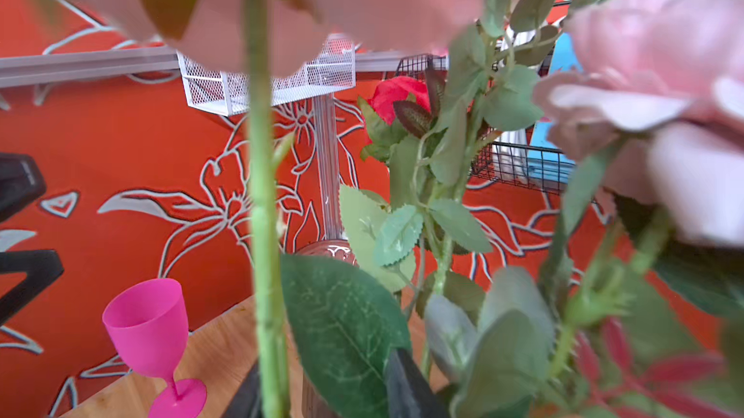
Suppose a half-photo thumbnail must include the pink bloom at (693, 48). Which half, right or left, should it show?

Right

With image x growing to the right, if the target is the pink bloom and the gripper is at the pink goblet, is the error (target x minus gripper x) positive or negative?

Positive

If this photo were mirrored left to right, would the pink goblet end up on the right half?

Yes

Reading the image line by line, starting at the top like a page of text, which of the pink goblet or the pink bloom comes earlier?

The pink bloom

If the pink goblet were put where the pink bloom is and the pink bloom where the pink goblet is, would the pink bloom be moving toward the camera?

No

